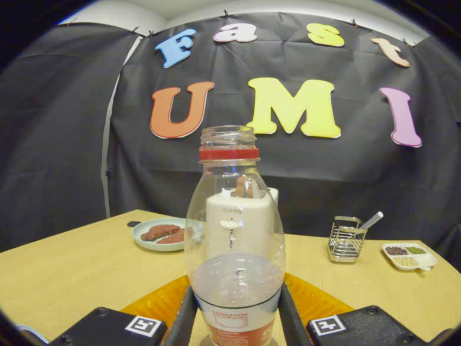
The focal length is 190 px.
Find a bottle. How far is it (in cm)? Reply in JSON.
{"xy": [234, 245], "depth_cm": 9.3}
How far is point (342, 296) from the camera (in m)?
0.262
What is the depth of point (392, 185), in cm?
50.8
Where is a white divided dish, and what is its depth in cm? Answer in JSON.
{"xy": [143, 227], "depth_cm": 55.4}
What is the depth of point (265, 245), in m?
0.096
